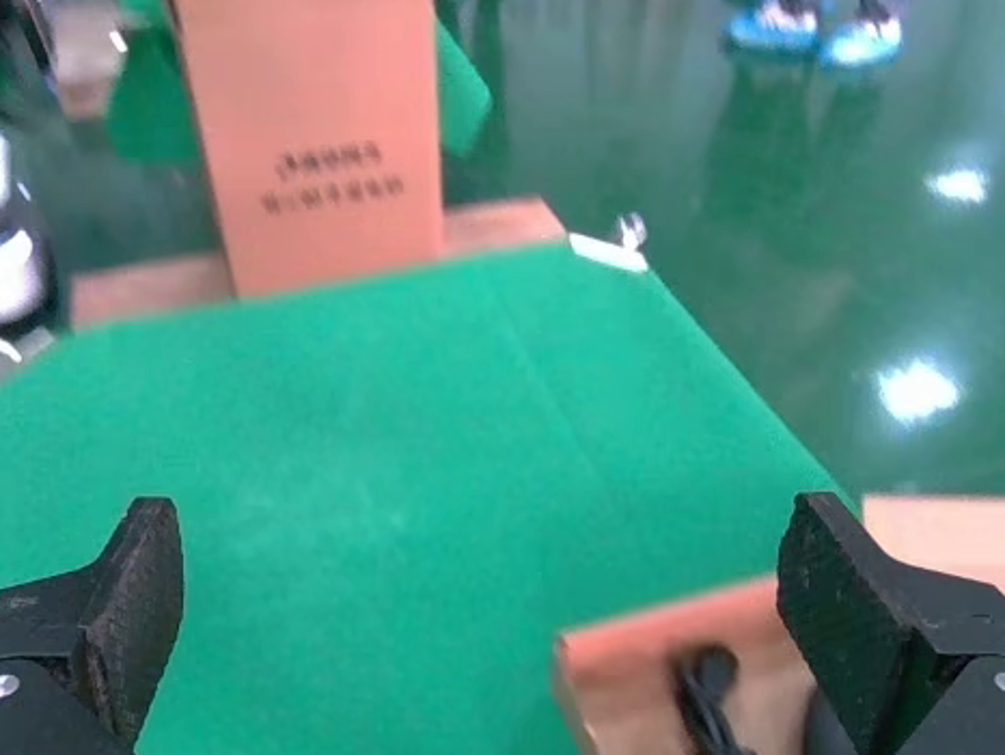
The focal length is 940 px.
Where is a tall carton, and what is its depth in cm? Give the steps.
Pixel: (309, 113)
Edge pixels: (198, 123), (437, 111)
Apparent span = √((437 - 198)² + (123 - 111)²) = 239 px
Physical span ≈ 40.5 cm
Distance from the camera = focal length · physical span / apparent span = 940 · 40.5 / 239 = 159.3 cm
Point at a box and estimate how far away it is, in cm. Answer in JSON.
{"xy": [628, 717], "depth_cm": 50.7}
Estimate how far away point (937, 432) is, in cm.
163.6
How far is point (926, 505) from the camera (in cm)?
59.2
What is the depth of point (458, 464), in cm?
67.7
